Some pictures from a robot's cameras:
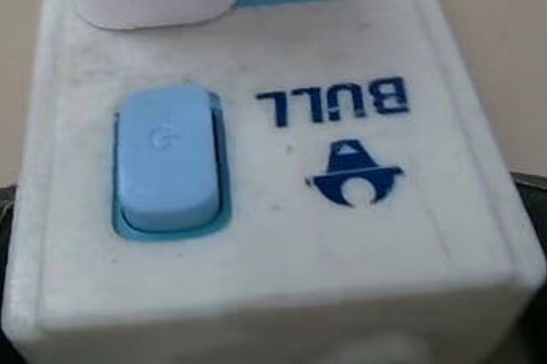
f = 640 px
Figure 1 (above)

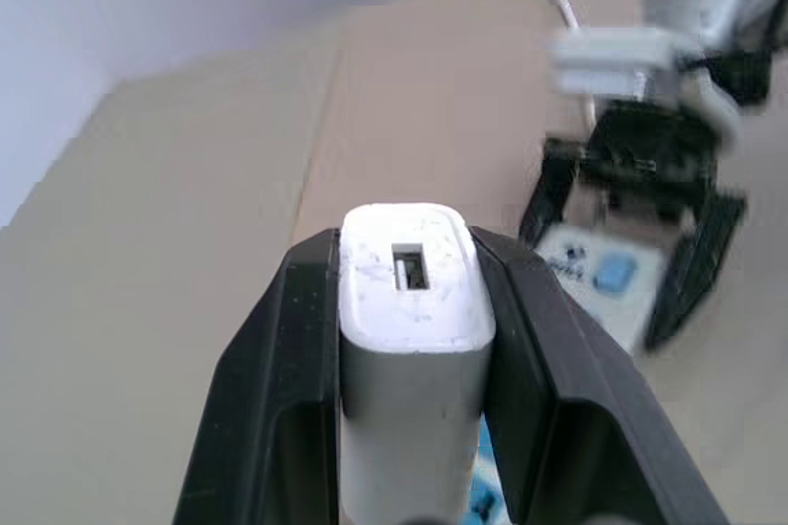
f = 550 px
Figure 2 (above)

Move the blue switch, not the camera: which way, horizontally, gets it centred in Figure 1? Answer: right
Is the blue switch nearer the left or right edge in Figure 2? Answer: right
